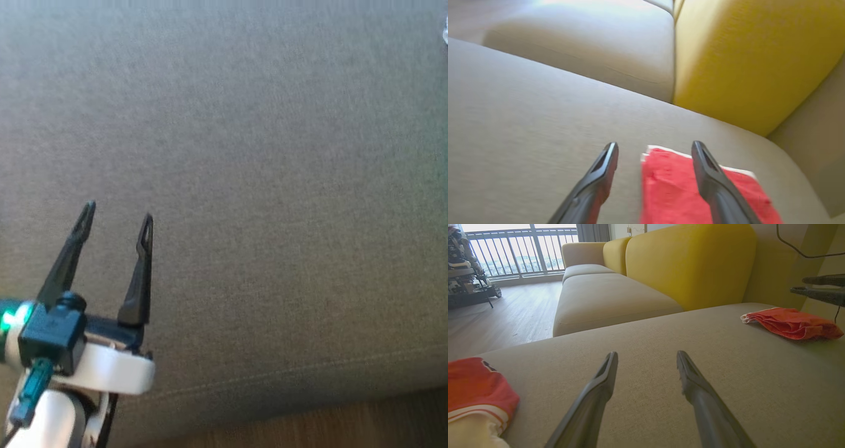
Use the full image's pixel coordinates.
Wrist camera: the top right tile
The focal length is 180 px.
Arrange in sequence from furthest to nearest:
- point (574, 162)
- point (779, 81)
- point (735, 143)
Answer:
1. point (779, 81)
2. point (735, 143)
3. point (574, 162)

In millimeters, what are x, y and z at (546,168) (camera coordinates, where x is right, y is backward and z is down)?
(-116, -210, 66)

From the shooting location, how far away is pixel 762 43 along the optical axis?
16.90 inches

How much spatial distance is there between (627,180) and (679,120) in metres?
0.19

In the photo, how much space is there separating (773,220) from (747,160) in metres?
0.12

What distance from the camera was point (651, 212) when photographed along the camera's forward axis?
19.2 centimetres

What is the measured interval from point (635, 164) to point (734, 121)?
397 mm

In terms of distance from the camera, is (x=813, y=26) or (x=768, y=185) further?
(x=813, y=26)

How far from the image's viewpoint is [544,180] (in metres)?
0.20

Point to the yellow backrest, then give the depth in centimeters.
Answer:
[748,48], 44.6 centimeters

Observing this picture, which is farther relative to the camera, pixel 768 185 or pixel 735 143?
pixel 735 143

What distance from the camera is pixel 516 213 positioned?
0.546 feet

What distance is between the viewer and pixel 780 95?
1.524 ft

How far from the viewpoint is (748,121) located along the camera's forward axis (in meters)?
0.52

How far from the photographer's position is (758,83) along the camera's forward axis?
1.533ft

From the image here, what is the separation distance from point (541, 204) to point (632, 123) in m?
0.18

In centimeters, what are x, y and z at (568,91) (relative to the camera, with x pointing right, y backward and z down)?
(-14.3, -34.8, -3.6)

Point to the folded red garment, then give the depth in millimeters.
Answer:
[670, 202], 206 millimeters

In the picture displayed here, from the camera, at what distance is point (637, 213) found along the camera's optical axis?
0.19 meters
